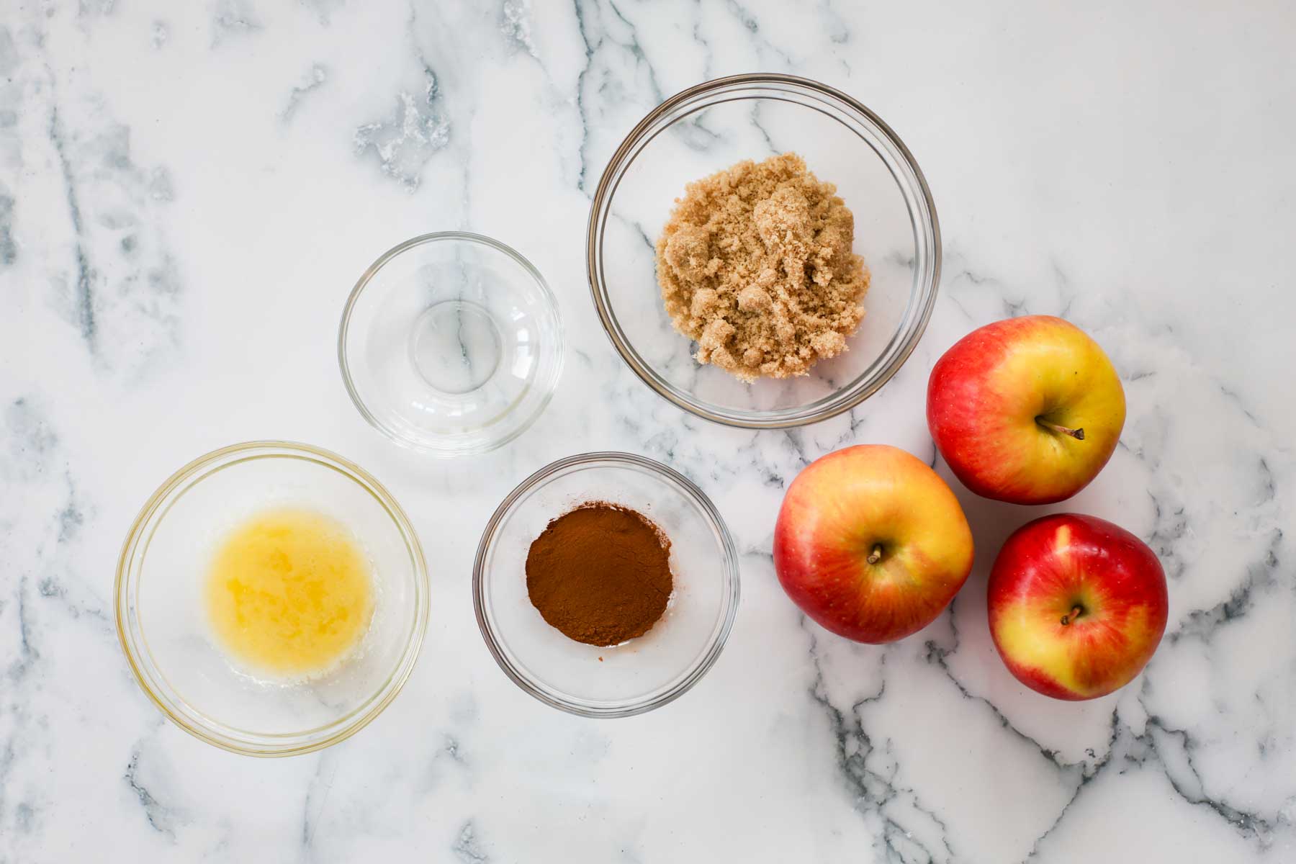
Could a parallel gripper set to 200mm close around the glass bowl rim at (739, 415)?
Yes
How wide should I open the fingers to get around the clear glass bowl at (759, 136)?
Around 139mm, I'd say.
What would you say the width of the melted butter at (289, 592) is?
Roughly 67mm.
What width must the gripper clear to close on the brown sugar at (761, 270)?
It's about 81mm across.
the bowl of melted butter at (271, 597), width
Looks like 124mm.
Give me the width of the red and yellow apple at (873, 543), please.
The red and yellow apple at (873, 543): about 70mm.
